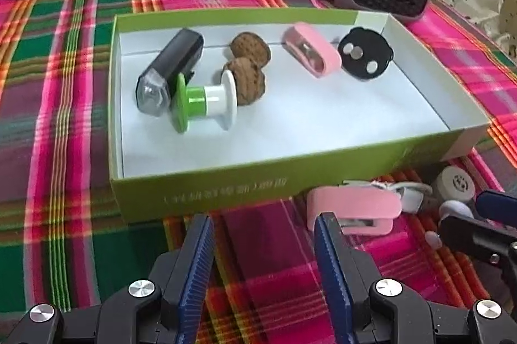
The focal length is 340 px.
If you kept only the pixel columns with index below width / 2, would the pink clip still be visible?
no

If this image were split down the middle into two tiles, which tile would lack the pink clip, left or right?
left

